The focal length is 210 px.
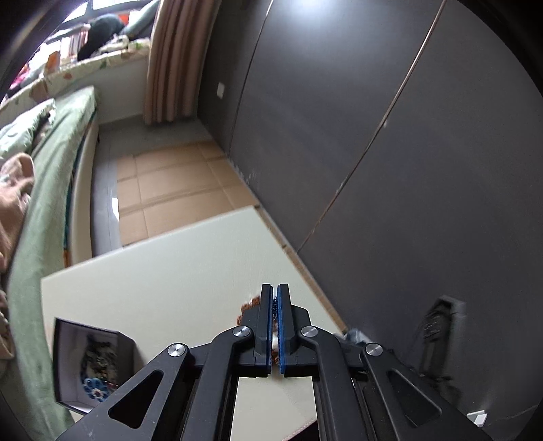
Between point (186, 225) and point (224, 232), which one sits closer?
point (224, 232)

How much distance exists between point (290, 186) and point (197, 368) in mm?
804

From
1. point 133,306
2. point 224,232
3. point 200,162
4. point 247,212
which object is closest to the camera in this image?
point 133,306

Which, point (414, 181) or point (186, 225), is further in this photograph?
point (186, 225)

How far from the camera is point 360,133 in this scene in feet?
1.646

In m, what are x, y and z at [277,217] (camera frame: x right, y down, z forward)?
(0.021, -0.084, 0.959)

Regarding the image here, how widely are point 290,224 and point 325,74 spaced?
2.013 feet

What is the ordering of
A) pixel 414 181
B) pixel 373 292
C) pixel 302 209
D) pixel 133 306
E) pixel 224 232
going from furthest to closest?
1. pixel 302 209
2. pixel 373 292
3. pixel 414 181
4. pixel 224 232
5. pixel 133 306

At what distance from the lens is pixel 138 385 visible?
43 mm

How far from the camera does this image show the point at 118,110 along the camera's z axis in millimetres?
1024

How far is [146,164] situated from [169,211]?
0.424 meters

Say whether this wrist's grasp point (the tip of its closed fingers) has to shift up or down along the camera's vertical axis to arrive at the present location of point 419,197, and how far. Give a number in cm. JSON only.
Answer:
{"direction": "up", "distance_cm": 13.1}

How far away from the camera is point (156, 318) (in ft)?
0.773

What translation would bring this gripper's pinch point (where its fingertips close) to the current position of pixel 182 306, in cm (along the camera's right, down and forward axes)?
(-12.4, 6.3, 12.6)

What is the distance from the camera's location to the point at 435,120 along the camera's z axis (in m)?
0.318

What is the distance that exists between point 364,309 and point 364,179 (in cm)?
45.3

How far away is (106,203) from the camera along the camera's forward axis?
30.74 inches

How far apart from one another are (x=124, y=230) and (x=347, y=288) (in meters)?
0.948

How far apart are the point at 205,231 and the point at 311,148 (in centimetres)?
50.9

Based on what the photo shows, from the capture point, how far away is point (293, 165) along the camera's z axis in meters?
0.772

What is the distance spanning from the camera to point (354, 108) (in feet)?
1.587

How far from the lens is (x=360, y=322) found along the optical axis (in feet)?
2.302

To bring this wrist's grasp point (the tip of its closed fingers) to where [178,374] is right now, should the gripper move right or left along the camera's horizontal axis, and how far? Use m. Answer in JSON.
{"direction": "left", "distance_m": 0.031}

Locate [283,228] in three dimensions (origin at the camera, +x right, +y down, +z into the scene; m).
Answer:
(0.048, -0.034, 0.943)

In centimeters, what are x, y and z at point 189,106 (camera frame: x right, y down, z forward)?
(-64.2, -99.2, 128.6)

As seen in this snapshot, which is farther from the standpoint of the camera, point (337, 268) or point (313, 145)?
point (337, 268)

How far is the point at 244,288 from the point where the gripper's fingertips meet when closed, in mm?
179
